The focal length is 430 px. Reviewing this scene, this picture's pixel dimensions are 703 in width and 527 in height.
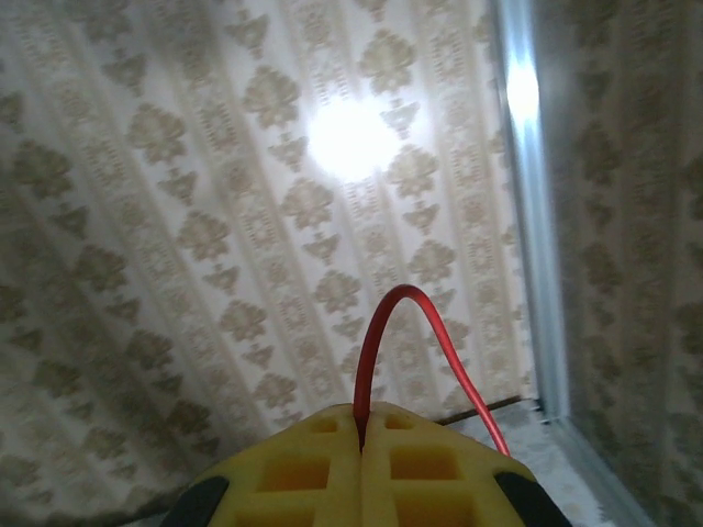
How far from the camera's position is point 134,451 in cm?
67.7

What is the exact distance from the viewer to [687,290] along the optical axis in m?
0.37

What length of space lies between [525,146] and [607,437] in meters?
0.42

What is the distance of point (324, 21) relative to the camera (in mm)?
473

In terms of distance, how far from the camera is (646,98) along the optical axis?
34.7cm

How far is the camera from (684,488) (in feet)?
1.50

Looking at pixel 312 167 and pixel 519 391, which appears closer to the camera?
pixel 312 167

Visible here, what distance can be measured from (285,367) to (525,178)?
0.43m

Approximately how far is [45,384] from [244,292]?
0.32m

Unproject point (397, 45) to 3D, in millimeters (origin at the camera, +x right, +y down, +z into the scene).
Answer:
(49, -251, 492)

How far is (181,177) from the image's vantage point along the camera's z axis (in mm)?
520

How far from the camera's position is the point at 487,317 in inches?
26.10

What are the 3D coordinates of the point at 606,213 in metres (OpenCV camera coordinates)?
(0.264, -0.052, 0.444)

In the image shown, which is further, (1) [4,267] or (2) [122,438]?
(2) [122,438]

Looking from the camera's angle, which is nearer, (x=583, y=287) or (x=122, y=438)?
(x=583, y=287)

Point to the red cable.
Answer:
(363, 373)

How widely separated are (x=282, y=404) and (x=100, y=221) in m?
0.37

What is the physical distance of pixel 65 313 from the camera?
0.57 meters
